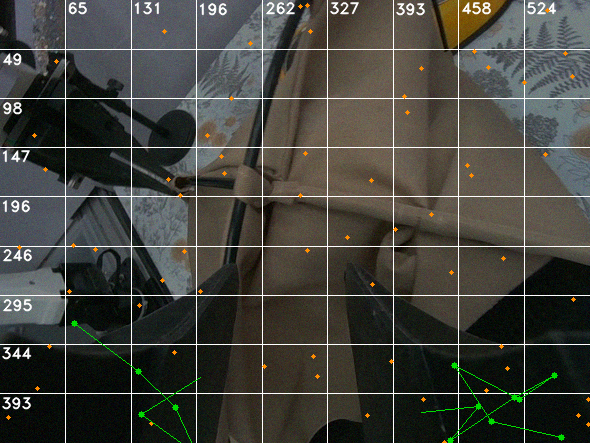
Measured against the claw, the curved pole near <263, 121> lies left.
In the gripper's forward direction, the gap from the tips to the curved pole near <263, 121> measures 2.6 in.
